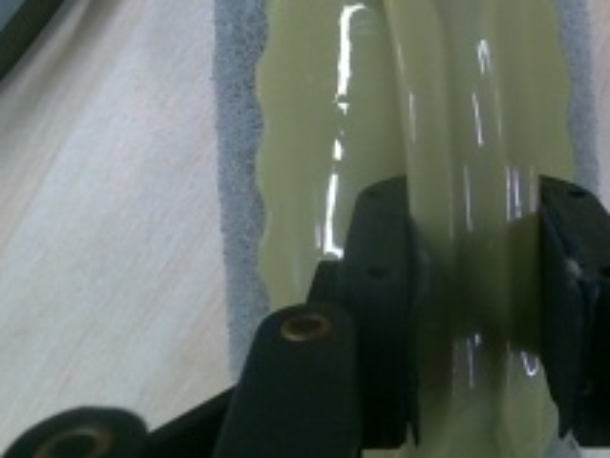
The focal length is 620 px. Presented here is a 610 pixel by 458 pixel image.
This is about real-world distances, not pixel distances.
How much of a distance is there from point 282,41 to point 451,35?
0.112ft

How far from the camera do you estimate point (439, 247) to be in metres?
0.091

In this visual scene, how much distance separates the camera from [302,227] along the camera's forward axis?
113mm

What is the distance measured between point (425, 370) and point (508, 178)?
0.032 m

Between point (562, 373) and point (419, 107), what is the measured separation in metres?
0.043

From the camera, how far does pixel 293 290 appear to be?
0.376ft

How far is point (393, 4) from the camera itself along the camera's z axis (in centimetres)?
9.0

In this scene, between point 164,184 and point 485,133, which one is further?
point 164,184

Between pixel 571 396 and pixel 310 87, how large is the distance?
6.5cm

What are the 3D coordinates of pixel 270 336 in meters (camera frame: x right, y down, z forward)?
(-0.003, 0.012, 0.072)

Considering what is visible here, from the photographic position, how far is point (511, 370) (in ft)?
0.306

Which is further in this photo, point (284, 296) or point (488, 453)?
point (284, 296)

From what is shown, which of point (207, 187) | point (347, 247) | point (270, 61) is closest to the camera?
point (347, 247)

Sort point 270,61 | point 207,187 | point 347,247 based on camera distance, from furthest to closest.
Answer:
point 207,187 > point 270,61 > point 347,247

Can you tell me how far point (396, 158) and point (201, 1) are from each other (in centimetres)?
7.7

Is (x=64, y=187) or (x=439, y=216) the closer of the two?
(x=439, y=216)

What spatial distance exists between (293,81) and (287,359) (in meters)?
0.058

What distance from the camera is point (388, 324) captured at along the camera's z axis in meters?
0.075

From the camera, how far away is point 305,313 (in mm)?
76

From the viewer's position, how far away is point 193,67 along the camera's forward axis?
0.498 feet

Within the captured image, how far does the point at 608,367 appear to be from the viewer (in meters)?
0.074

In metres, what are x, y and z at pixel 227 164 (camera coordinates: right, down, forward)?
(-0.016, -0.014, 0.136)

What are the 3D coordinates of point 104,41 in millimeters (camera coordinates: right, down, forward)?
(-46, -44, 151)
